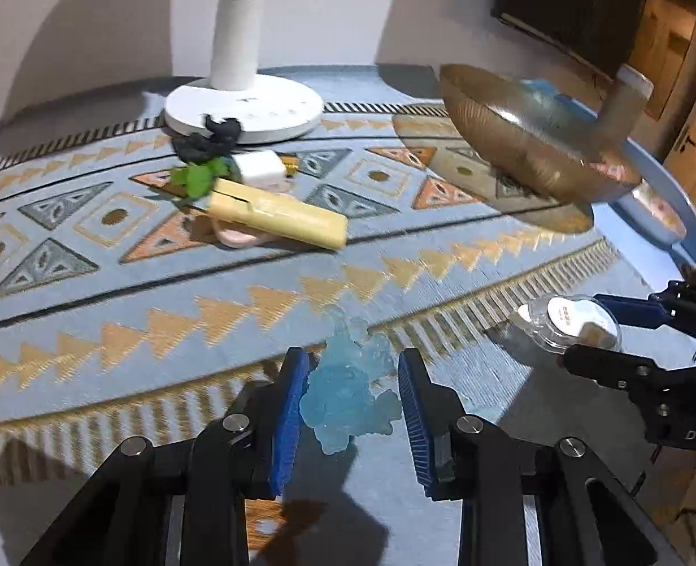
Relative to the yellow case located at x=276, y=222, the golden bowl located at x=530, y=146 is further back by 6.0 centimeters.
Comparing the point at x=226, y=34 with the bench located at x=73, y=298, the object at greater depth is the point at x=226, y=34.
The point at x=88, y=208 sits 18.2 centimeters from the camera.
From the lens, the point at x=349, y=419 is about 10.5 centimeters away.
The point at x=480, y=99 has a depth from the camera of 38.4 centimeters.
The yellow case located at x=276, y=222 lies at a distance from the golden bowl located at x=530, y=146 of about 21.2 centimeters.
